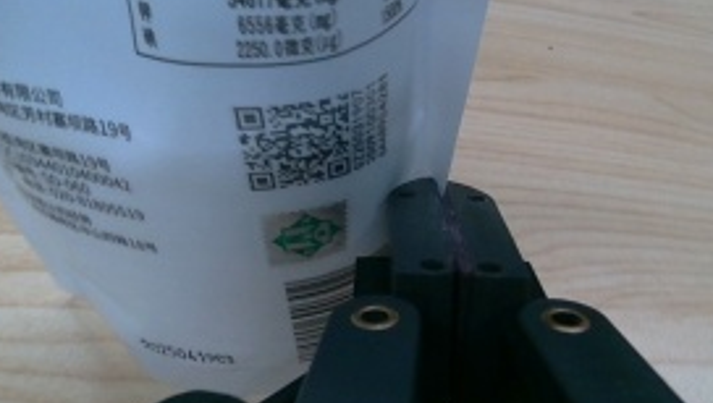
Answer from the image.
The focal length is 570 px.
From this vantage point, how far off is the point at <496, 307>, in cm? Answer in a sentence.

From the viewpoint of this photo, the point at <496, 307> is 7.7 cm away.

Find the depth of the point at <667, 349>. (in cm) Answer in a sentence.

The point at <667, 349> is at a depth of 13.7 cm.

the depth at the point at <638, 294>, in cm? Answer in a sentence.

The estimated depth of the point at <638, 294> from the camera is 14.8 cm.

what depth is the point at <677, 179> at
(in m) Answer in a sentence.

The distance from the camera to the point at <677, 179> is 0.177 m.

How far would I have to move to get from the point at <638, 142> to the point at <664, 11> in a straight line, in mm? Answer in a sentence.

Taking depth into account, the point at <638, 142> and the point at <664, 11> are 97 mm apart.

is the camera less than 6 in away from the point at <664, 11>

No.

